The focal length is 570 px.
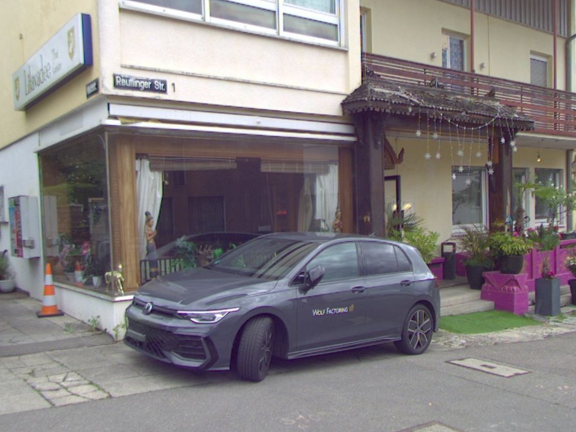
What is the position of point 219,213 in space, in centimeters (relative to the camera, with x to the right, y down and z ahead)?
(-146, -4, 1197)

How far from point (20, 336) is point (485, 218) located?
30.2 ft

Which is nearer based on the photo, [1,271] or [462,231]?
[1,271]

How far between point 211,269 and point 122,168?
1966 millimetres

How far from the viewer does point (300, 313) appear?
19.3 feet

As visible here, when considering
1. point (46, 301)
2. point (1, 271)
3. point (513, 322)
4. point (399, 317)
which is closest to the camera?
point (399, 317)

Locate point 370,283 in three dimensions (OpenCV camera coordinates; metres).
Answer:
(0.94, 0.75, 6.64)

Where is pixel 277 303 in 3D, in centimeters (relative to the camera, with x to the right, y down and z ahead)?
(-11, 84, 569)

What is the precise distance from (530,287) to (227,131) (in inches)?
313

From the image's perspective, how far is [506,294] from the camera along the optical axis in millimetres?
11378

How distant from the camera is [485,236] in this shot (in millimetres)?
12021

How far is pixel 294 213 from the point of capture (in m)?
10.8

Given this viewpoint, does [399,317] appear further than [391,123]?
No

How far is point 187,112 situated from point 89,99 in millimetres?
1276

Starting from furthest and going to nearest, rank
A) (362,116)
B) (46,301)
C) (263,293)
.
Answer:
(362,116) > (46,301) > (263,293)

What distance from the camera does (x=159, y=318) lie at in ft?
17.9

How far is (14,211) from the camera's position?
9693mm

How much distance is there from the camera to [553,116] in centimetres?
1366

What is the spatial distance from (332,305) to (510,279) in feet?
21.1

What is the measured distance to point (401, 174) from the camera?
1152 centimetres

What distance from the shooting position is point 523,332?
945 centimetres

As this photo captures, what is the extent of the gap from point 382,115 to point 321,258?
9.89 feet

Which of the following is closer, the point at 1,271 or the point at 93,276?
the point at 93,276
